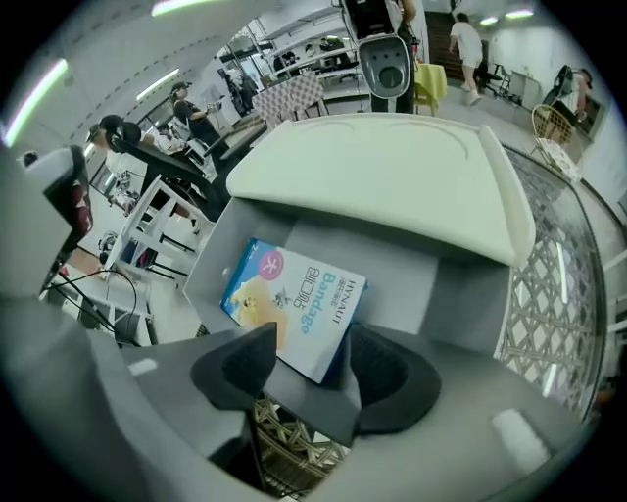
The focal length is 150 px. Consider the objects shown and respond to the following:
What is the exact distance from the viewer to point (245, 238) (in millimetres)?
163

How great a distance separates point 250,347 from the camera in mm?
66

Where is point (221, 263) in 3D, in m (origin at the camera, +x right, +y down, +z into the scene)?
(-0.103, 0.014, 0.151)

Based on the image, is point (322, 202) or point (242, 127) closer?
point (322, 202)

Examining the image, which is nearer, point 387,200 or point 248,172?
point 387,200

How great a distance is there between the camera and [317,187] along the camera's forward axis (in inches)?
3.88

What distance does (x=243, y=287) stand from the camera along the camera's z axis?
141 millimetres

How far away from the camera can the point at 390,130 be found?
0.334ft

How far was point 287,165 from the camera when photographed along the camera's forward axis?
0.402 ft

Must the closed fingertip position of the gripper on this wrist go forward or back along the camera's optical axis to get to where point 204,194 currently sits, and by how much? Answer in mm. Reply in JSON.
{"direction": "forward", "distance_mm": 512}

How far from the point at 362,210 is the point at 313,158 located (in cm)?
7.2

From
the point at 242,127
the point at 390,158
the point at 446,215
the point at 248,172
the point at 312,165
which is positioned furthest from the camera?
the point at 242,127

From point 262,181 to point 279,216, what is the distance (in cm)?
6.0

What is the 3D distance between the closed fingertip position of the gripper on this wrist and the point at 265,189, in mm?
111

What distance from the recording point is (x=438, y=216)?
0.204ft

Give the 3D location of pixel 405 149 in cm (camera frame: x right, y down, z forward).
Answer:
(6.9, -7.6, 8.7)

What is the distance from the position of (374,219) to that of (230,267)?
6.16 inches

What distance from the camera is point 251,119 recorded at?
365.2 cm

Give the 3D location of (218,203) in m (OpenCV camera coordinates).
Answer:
(-0.485, -0.245, 0.667)

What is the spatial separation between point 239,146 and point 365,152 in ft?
2.053

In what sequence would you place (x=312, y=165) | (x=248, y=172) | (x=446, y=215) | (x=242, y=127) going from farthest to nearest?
(x=242, y=127) → (x=248, y=172) → (x=312, y=165) → (x=446, y=215)

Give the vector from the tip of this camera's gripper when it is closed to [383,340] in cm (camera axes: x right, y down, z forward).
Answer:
(4.6, -0.4, -3.7)

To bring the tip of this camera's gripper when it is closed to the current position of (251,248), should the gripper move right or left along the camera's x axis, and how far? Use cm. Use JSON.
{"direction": "left", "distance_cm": 6.1}

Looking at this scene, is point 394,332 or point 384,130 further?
point 384,130

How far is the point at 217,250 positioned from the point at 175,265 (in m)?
2.233

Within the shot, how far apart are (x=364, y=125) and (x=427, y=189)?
10.4 centimetres

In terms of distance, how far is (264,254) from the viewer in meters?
0.145
